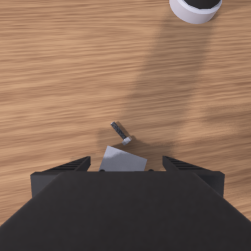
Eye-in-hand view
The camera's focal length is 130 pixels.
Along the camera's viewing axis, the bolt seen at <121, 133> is 171 millimeters out.
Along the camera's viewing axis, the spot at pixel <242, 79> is 217 millimeters out.
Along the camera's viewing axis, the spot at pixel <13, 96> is 176 millimeters out.
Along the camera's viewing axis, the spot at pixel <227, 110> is 203 millimeters out.
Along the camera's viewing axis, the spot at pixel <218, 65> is 218 millimeters out.
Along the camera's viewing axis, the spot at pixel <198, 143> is 188 millimeters out.
